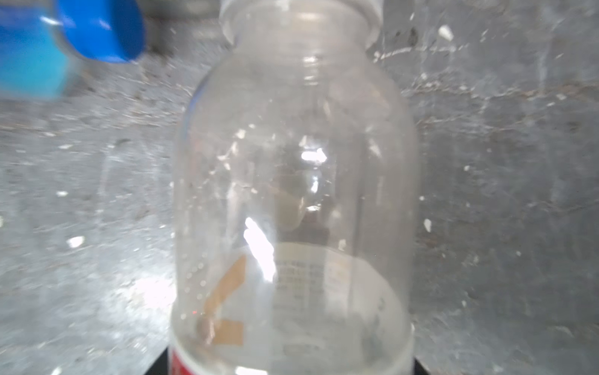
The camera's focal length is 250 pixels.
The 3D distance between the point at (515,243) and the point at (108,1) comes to 24 cm.
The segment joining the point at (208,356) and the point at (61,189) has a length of 15 cm.
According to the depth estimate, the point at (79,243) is 14 cm from the camera.
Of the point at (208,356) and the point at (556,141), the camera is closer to the point at (208,356).
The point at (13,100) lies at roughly 14 cm from the camera.
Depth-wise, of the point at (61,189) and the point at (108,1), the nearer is the point at (108,1).
